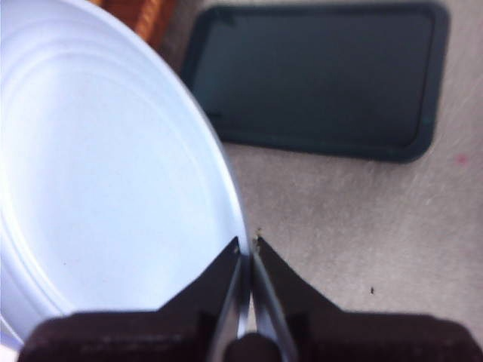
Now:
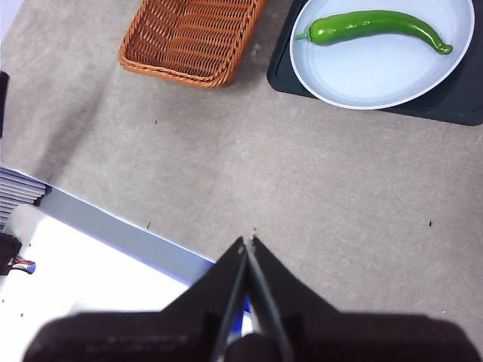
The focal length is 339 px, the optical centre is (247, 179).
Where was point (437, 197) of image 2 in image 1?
[375, 255]
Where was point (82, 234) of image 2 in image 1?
out of view
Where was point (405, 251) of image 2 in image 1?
hidden
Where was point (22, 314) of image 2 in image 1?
out of view
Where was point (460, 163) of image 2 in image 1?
[397, 210]
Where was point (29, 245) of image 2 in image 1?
out of view
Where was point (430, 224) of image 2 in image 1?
[372, 291]
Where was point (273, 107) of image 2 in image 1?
hidden
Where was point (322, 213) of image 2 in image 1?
hidden
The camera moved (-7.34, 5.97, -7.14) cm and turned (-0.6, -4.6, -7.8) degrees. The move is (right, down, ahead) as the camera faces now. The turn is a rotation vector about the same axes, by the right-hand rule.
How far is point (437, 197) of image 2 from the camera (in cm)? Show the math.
Match in image 1: (375, 255)
Lens distortion: small
Corrected for the turn = (375, 255) rotated by (0.6, 4.6, 7.8) degrees = (395, 273)
Parallax in y = 273 - 197 = 76 px
Pixels from centre = 273 - 179 = 94 px
Depth = (focal length × move down - pixels from centre × move ahead) / parallax = (339 × 5.97 - 94 × (-7.14)) / 76 = (2023.83 - (-671.16)) / 76 = 2694.99 / 76 = 35.5 cm
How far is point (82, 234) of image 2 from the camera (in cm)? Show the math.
Match in image 1: out of view, so can't triangulate
Estimated depth ≈ 52.0 cm
